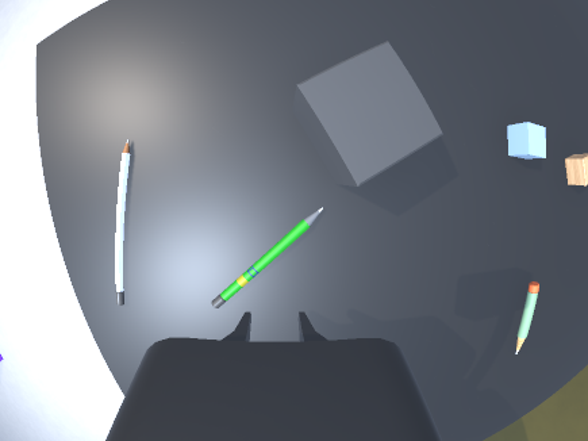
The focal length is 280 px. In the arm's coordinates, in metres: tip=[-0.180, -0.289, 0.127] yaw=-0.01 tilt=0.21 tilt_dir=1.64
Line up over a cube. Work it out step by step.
Cube: pixel (580, 169)
Where the gripper would land: (276, 281)
Error right in the picture ≈ 0.331 m
Error up in the picture ≈ 0.105 m
Picture right, in the arm's axes = (cos(yaw), sin(yaw)) = (cos(-0.01), sin(-0.01)) = (1.000, -0.010)
Picture up, in the arm's axes = (-sin(yaw), cos(yaw)) = (0.010, 1.000)
Move = error right × picture right + error up × picture up = 0.331 × (1.000, -0.010) + 0.105 × (0.010, 1.000) = (0.332, 0.102) m
New position = tip + move = (-0.180, -0.289) + (0.332, 0.102) = (0.152, -0.187) m
Distance to move = √(0.332² + 0.102²) = 0.347 m
Already lined up (within 0.02 m)? 0.347 ≥ 0.02, so no
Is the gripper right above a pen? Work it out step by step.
Pen: pixel (265, 260)
Where the gripper would land: (276, 281)
Error right in the picture ≈ -0.007 m
Error up in the picture ≈ 0.020 m
Picture right, in the arm's axes = (cos(yaw), sin(yaw)) = (cos(-0.01), sin(-0.01)) = (1.000, -0.010)
Picture up, in the arm's axes = (-sin(yaw), cos(yaw)) = (0.010, 1.000)
Move = error right × picture right + error up × picture up = -0.007 × (1.000, -0.010) + 0.020 × (0.010, 1.000) = (-0.007, 0.020) m
New position = tip + move = (-0.180, -0.289) + (-0.007, 0.020) = (-0.187, -0.269) m
Distance to move = √((-0.007)² + 0.020²) = 0.021 m
Lined up (within 0.02 m)? 0.021 ≥ 0.02, so no
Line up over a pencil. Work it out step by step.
Pencil: pixel (120, 223)
Where the gripper would land: (276, 281)
Error right in the picture ≈ -0.125 m
Error up in the picture ≈ 0.046 m
Picture right, in the arm's axes = (cos(yaw), sin(yaw)) = (cos(-0.01), sin(-0.01)) = (1.000, -0.010)
Picture up, in the arm's axes = (-sin(yaw), cos(yaw)) = (0.010, 1.000)
Move = error right × picture right + error up × picture up = -0.125 × (1.000, -0.010) + 0.046 × (0.010, 1.000) = (-0.125, 0.047) m
New position = tip + move = (-0.180, -0.289) + (-0.125, 0.047) = (-0.305, -0.242) m
Distance to move = √((-0.125)² + 0.047²) = 0.134 m
Already lined up (within 0.02 m)? 0.134 ≥ 0.02, so no
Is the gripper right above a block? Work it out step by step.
Block: pixel (364, 115)
Where the gripper would land: (276, 281)
Error right in the picture ≈ 0.048 m
Error up in the picture ≈ 0.113 m
Picture right, in the arm's axes = (cos(yaw), sin(yaw)) = (cos(-0.01), sin(-0.01)) = (1.000, -0.010)
Picture up, in the arm's axes = (-sin(yaw), cos(yaw)) = (0.010, 1.000)
Move = error right × picture right + error up × picture up = 0.048 × (1.000, -0.010) + 0.113 × (0.010, 1.000) = (0.049, 0.113) m
New position = tip + move = (-0.180, -0.289) + (0.049, 0.113) = (-0.131, -0.176) m
Distance to move = √(0.049² + 0.113²) = 0.123 m
Lined up (within 0.02 m)? 0.123 ≥ 0.02, so no
